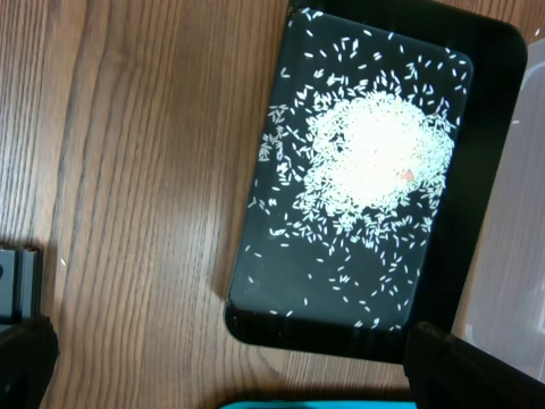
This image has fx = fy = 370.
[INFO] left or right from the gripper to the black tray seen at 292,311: right
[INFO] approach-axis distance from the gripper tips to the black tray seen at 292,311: 6.8 inches
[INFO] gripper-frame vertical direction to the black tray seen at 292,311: down
